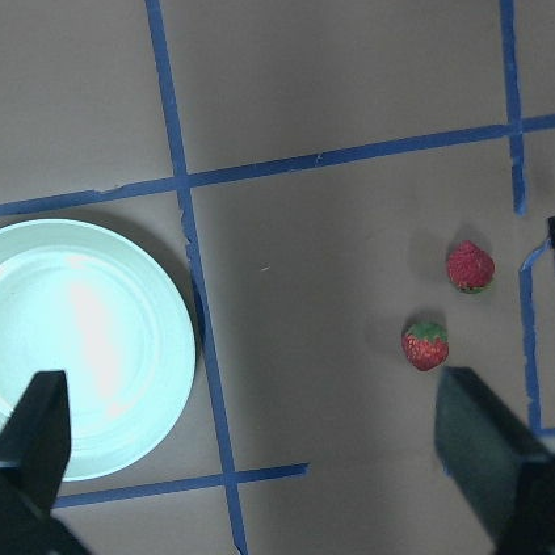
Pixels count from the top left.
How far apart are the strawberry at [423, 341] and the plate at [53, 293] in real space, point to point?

approx 0.270 m

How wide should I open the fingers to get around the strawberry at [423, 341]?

It measures about 0.032 m.

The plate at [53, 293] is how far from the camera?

Roughly 0.454 m.

